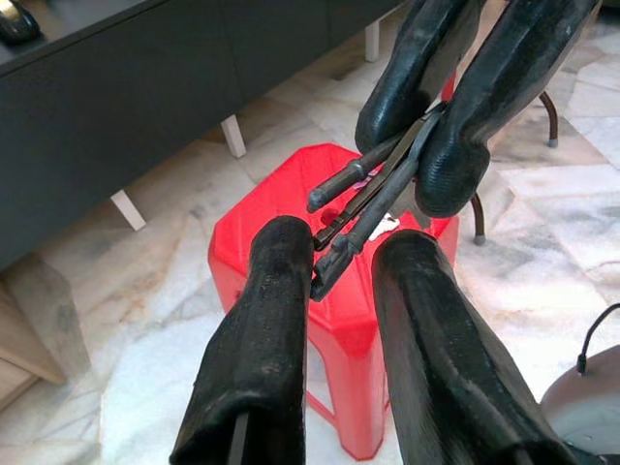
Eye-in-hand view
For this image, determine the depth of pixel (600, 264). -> 0.924 meters
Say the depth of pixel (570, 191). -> 1.068 meters
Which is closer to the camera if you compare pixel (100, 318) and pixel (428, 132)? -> Pixel (428, 132)
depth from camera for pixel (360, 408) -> 0.562 meters
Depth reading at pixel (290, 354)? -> 0.060 meters
